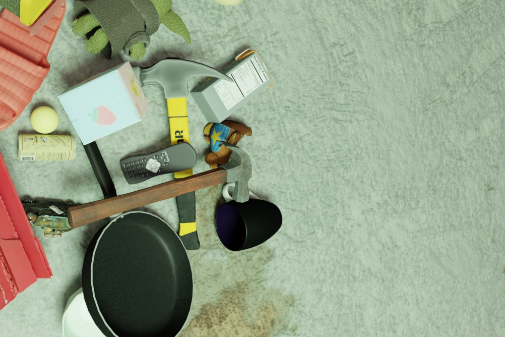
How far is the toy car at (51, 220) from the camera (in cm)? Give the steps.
Edge pixels: (22, 204), (75, 204)
Real size ≈ 8.0 cm
Size in the image = 75 - 22 = 53 px
Focal length ≈ 460 px
Distance = focal length · real size / size in the image = 460 · 8.0 / 53 = 69.4 cm
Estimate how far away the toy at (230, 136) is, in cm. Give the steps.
Edge pixels: (203, 133), (252, 133)
Real size ≈ 8.5 cm
Size in the image = 252 - 203 = 49 px
Distance = focal length · real size / size in the image = 460 · 8.5 / 49 = 79.8 cm
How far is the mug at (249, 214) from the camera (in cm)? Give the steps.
Edge pixels: (236, 183), (236, 251)
Real size ≈ 11.9 cm
Size in the image = 251 - 183 = 68 px
Distance = focal length · real size / size in the image = 460 · 11.9 / 68 = 80.5 cm
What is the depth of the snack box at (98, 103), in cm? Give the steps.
Edge pixels: (69, 119), (141, 87)
Real size ≈ 11.4 cm
Size in the image = √((141 - 69)² + (119 - 87)²) = 79 px
Distance = focal length · real size / size in the image = 460 · 11.4 / 79 = 66.4 cm
